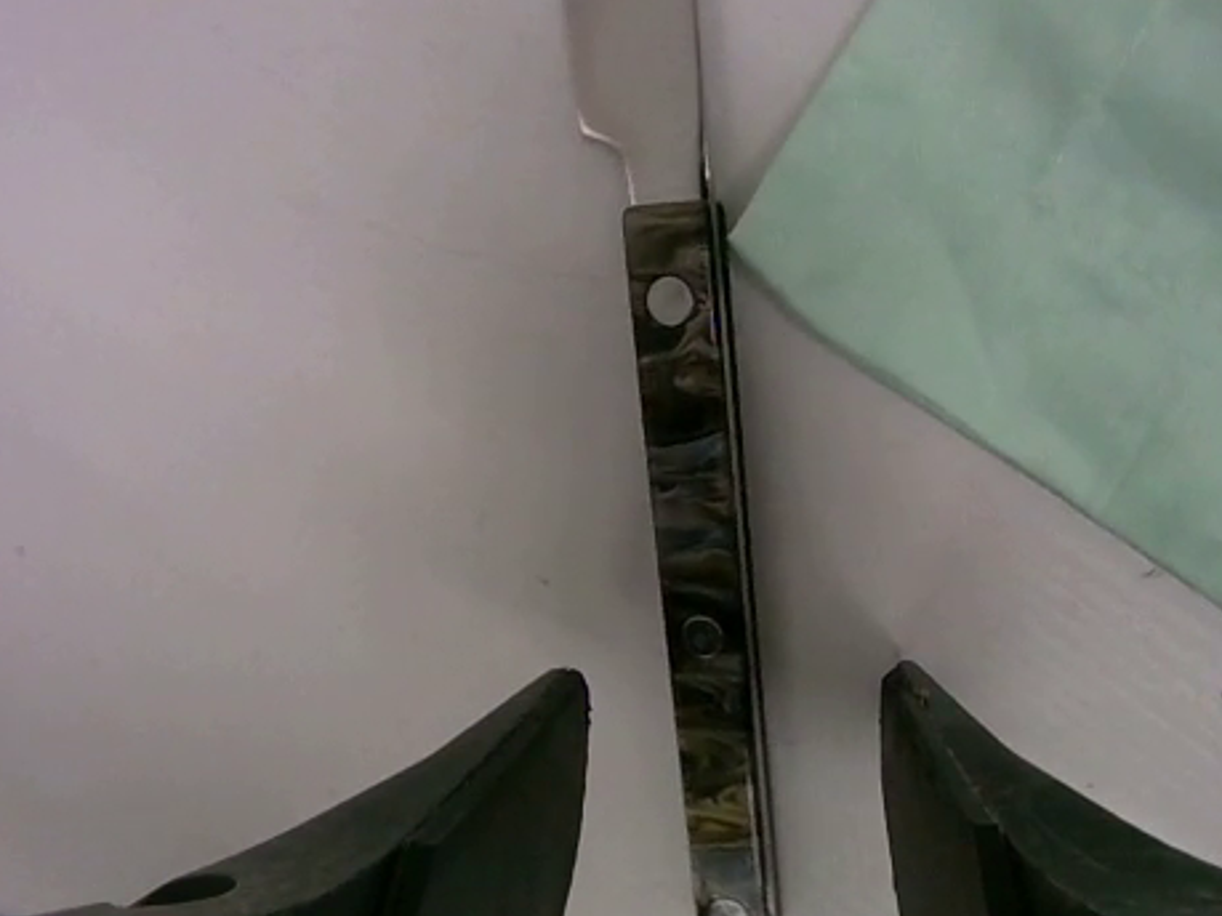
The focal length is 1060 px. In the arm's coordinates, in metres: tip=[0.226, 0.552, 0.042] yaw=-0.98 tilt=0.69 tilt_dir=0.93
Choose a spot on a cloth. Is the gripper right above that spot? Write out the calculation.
Cloth: at (1218, 206)
Where the gripper would land: (732, 689)
Gap right in the image ≈ 0.060 m
Gap up in the image ≈ 0.064 m
Image right, in the arm's axes = (cos(yaw), sin(yaw)) = (cos(-0.98), sin(-0.98)) = (0.557, -0.830)
Image up, in the arm's axes = (-sin(yaw), cos(yaw)) = (0.830, 0.557)
Move = gap right * image right + gap up * image up = 0.060 * (0.557, -0.830) + 0.064 * (0.830, 0.557) = (0.087, -0.014) m
New position = tip + move = (0.226, 0.552) + (0.087, -0.014) = (0.313, 0.538) m
Length of the move = sqrt(0.087^2 + (-0.014)^2) = 0.088 m
Lined up (within 0.02 m)? 0.088 >= 0.02, so no
